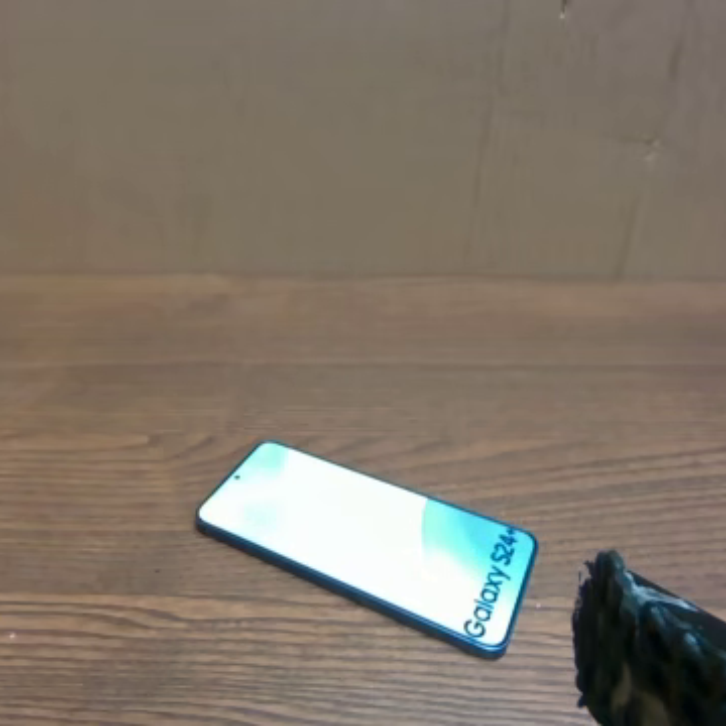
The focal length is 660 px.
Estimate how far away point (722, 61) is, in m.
0.527
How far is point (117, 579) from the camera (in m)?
0.306
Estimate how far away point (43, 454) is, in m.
0.386
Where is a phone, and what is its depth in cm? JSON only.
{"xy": [422, 557], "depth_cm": 30.7}
